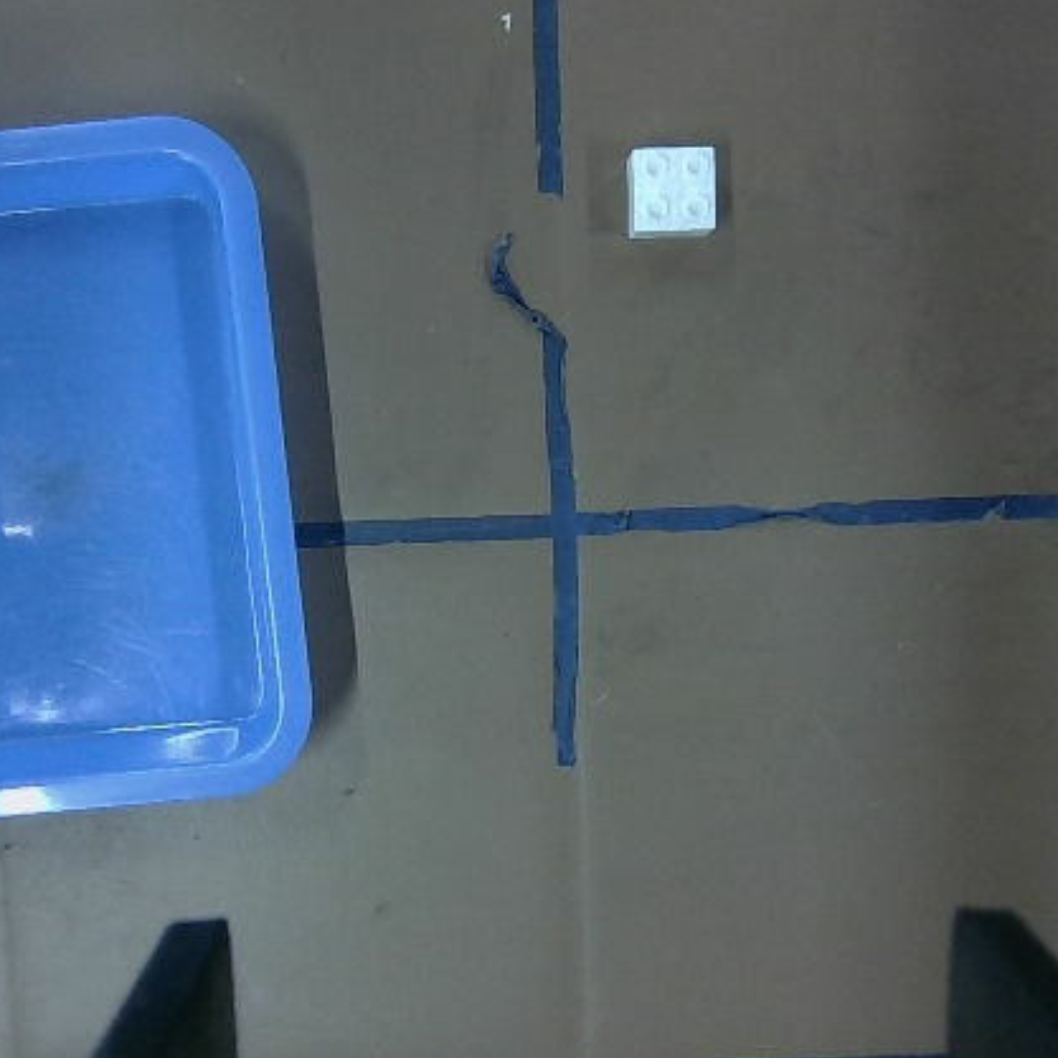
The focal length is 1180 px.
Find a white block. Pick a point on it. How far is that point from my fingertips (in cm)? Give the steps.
Where the fingertips would meet: pixel (584, 940), depth ~ 16.0 cm
White block: pixel (671, 178), depth ~ 45.5 cm
Forward = object depth - fingertip depth = 45.5 - 16.0 = 29.5 cm
Right of the fingertips ~ 5.5 cm
Down from the fingertips ~ -18.7 cm
Straight-line distance = sqrt(forward**2 + right**2 + down**2) = sqrt(29.5**2 + 5.5**2 + (-18.7)**2) = 35.4 cm
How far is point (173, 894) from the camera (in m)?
0.500
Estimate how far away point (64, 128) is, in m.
0.444
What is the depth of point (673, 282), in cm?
47.9
